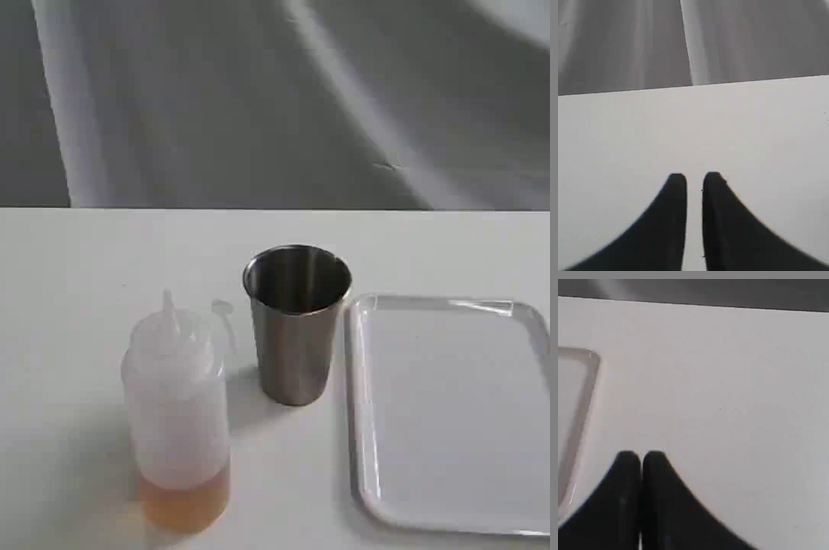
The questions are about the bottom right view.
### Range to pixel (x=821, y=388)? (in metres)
0.539

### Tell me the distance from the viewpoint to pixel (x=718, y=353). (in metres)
0.567

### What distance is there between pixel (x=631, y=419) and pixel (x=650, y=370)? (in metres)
0.105

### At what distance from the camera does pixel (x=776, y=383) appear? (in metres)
0.531

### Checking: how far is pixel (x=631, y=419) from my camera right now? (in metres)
0.420

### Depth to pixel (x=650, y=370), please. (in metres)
0.506

